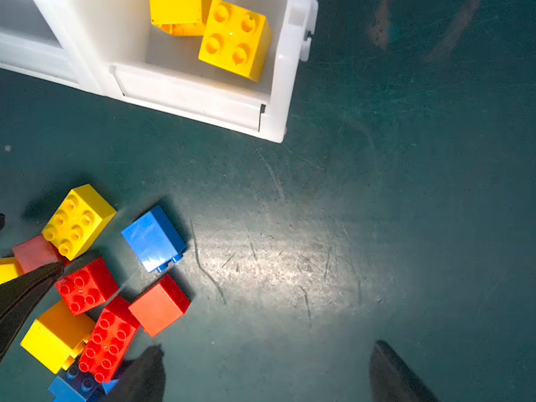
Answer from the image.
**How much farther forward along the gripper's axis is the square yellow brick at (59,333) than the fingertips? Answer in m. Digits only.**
0.11

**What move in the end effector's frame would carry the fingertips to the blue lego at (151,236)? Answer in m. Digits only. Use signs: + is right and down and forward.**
(-0.08, 0.04, 0.13)

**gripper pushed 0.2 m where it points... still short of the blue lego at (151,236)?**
No

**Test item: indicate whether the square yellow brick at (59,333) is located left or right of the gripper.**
left

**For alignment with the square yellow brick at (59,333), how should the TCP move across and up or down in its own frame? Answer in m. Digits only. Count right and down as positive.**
(-0.16, 0.11)

